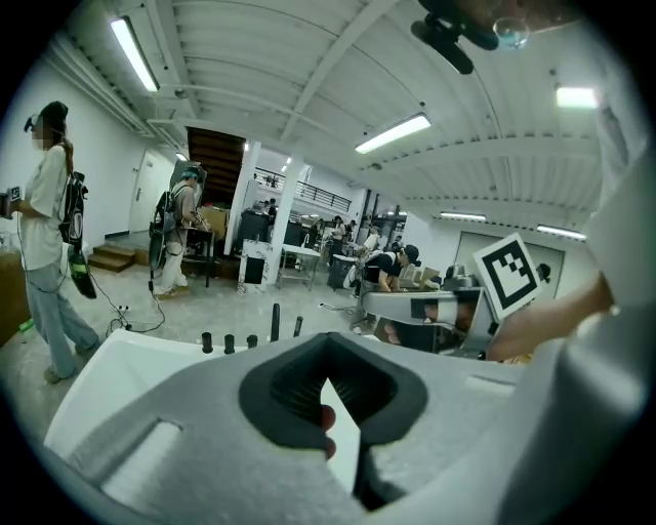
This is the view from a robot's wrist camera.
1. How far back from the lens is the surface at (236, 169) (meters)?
2.886 m.
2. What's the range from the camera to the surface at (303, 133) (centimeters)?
223.4 cm.
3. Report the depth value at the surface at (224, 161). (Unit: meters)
2.688 m.
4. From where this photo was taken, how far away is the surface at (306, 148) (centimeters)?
255.7 cm.
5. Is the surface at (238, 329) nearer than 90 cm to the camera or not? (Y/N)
N.
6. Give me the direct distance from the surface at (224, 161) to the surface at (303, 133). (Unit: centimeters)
191.2 cm.
